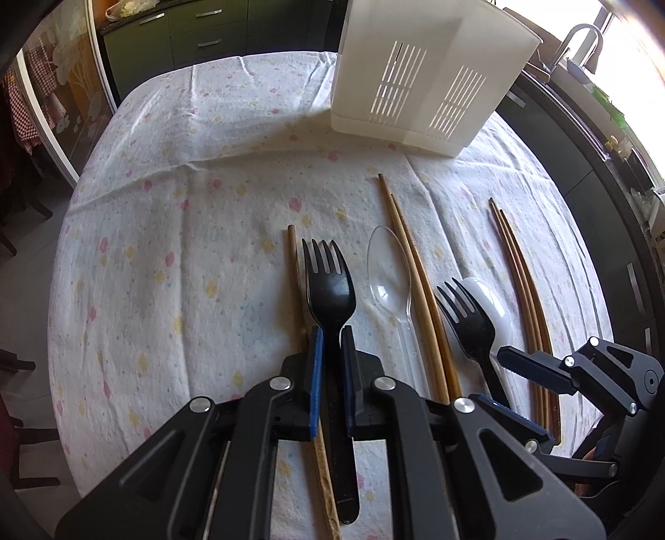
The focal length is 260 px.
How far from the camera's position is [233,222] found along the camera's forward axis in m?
0.15

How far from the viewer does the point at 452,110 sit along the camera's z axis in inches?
6.38

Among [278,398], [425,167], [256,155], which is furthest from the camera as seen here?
[425,167]

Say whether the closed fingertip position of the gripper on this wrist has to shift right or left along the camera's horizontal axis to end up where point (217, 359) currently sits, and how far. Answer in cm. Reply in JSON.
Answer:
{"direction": "left", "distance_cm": 5.7}

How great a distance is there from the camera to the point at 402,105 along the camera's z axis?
166 mm

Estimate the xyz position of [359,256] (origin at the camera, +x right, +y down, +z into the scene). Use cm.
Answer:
(1.7, -0.9, 15.2)

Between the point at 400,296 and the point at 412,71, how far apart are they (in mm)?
160

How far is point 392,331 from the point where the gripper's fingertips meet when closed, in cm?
3.5

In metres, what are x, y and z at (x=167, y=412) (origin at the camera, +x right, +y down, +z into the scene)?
(-0.085, 0.073, 0.098)

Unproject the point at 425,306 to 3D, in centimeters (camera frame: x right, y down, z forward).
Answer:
(5.6, 2.0, 14.2)

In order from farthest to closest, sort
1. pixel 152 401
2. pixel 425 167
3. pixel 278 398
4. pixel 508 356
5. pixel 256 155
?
pixel 425 167, pixel 256 155, pixel 508 356, pixel 152 401, pixel 278 398

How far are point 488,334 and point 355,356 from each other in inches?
3.70

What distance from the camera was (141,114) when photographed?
7.18 inches

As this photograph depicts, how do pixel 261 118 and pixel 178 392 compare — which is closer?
pixel 178 392

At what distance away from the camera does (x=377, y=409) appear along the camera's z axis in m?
0.07

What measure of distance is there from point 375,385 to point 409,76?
19.4 centimetres

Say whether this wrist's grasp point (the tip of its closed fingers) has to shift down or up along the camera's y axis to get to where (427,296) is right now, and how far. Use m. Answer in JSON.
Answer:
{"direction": "up", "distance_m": 0.020}

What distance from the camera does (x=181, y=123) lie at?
17.8cm

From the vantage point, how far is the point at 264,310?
13.0 centimetres

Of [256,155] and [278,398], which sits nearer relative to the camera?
[278,398]

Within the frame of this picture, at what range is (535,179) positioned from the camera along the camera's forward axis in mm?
246

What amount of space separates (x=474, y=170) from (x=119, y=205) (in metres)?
0.32

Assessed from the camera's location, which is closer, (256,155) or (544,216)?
(256,155)

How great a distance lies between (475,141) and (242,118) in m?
0.26

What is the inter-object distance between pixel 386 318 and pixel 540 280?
0.17 meters

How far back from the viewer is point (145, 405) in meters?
0.10

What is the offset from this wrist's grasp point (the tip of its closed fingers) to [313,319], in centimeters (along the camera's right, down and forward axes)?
(-0.9, -1.0, 0.2)
